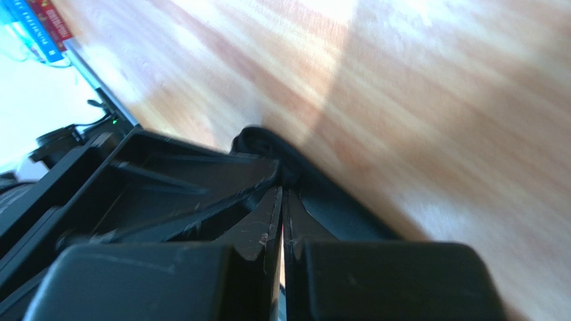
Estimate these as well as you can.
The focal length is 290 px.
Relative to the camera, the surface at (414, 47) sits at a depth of 3.0 inches.
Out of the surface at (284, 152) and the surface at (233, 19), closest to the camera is the surface at (233, 19).
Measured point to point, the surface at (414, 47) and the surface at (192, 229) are 4.3 inches apart.
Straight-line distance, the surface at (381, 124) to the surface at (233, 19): 3.2 inches.
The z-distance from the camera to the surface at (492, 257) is 3.7 inches.
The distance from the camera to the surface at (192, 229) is 5.0 inches.
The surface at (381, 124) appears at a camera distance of 3.8 inches.
